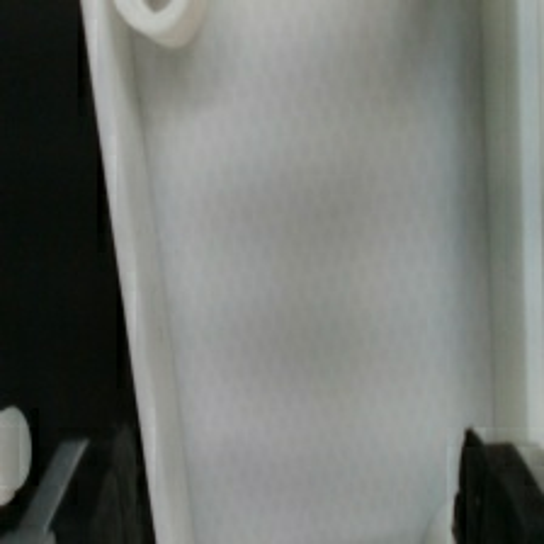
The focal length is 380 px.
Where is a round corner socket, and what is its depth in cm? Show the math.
Position in the image: (173, 25)
Opposite edges: (129, 24), (200, 24)
Size in the image = 200 - 129 = 71 px
Real size: about 2.7 cm
Depth = focal length * real size / size in the image = 380 * 2.7 / 71 = 14.5 cm
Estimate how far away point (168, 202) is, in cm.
16.5
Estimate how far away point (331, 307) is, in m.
0.169
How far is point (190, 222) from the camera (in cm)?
16.6
